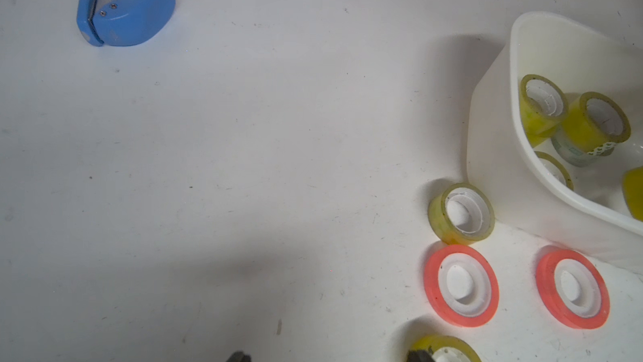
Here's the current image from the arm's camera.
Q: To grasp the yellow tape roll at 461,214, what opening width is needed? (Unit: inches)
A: ~1.8 inches
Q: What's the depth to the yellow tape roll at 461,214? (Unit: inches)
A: ~8.3 inches
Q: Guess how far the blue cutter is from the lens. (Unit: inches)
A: ~7.6 inches
